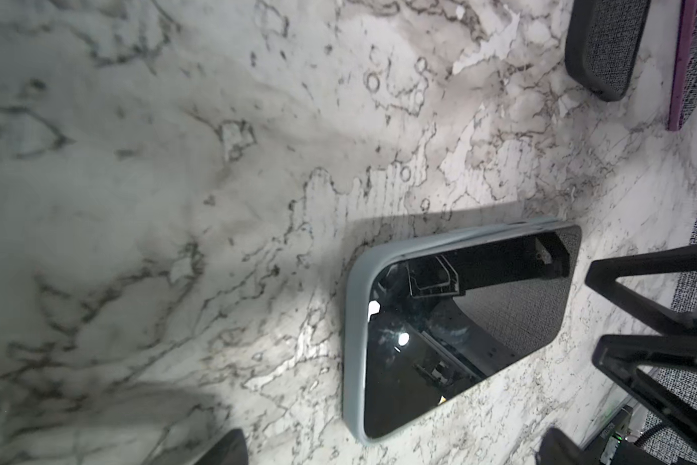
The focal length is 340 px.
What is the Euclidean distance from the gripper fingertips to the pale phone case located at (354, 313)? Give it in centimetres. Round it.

I estimate 4 cm.

